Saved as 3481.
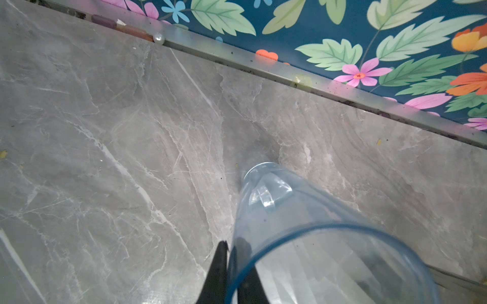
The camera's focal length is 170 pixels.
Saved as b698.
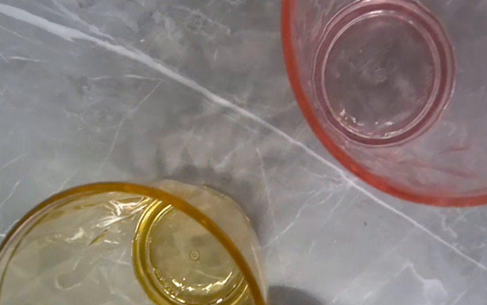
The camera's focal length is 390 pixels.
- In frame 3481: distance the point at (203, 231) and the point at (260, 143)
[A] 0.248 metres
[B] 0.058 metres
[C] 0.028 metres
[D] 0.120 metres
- D
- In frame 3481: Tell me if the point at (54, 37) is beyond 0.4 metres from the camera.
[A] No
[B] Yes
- A
